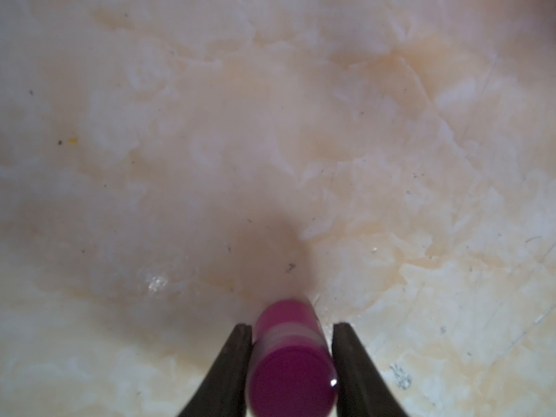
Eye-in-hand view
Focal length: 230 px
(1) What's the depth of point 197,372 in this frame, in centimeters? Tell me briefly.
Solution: Seen from the camera, point 197,372 lies at a depth of 11.3 cm.
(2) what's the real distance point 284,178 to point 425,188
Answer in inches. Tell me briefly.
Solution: The distance from point 284,178 to point 425,188 is 2.9 in.
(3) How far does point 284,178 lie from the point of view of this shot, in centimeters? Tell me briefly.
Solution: Looking through the camera, point 284,178 is about 11.1 cm away.
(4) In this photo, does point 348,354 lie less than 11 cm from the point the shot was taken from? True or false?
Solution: True.
